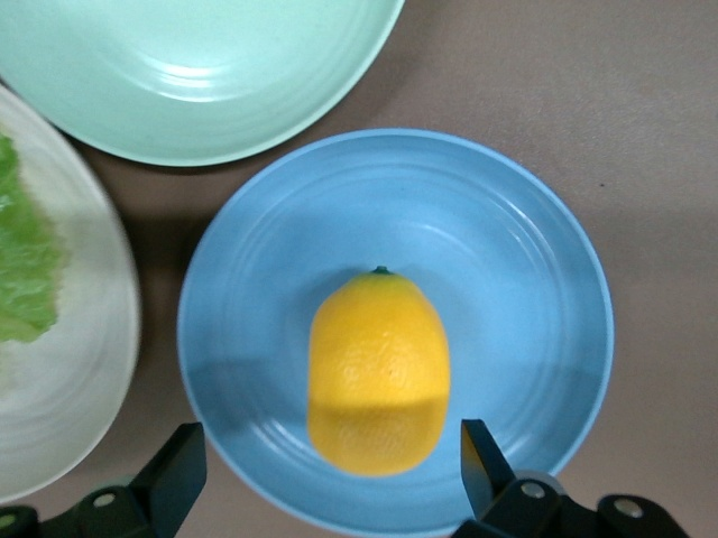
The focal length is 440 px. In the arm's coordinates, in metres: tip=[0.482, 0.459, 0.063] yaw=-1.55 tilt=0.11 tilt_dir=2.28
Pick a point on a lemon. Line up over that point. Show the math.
Lemon: pixel (380, 373)
Where the gripper would land: (333, 428)
Offset right in the image ≈ 0.017 m
Offset up in the image ≈ 0.020 m
Image right, in the arm's axes = (cos(yaw), sin(yaw)) = (cos(-1.55), sin(-1.55)) = (0.021, -1.000)
Image up, in the arm's axes = (-sin(yaw), cos(yaw)) = (1.000, 0.021)
Move = offset right × image right + offset up × image up = 0.017 × (0.021, -1.000) + 0.020 × (1.000, 0.021) = (0.020, -0.017) m
Goal = tip + move = (0.482, 0.459) + (0.020, -0.017) = (0.502, 0.442) m
Length of the move = √(0.020² + (-0.017)²) = 0.026 m
Lined up to begin with (within 0.02 m)? 0.026 ≥ 0.02, so no
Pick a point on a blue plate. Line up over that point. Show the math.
Blue plate: pixel (527, 270)
Where the gripper would land: (333, 428)
Offset right in the image ≈ 0.084 m
Offset up in the image ≈ 0.051 m
Image right, in the arm's axes = (cos(yaw), sin(yaw)) = (cos(-1.55), sin(-1.55)) = (0.021, -1.000)
Image up, in the arm's axes = (-sin(yaw), cos(yaw)) = (1.000, 0.021)
Move = offset right × image right + offset up × image up = 0.084 × (0.021, -1.000) + 0.051 × (1.000, 0.021) = (0.053, -0.083) m
Goal = tip + move = (0.482, 0.459) + (0.053, -0.083) = (0.535, 0.376) m
Length of the move = √(0.053² + (-0.083)²) = 0.098 m
Lined up to begin with (within 0.02 m)? 0.098 ≥ 0.02, so no
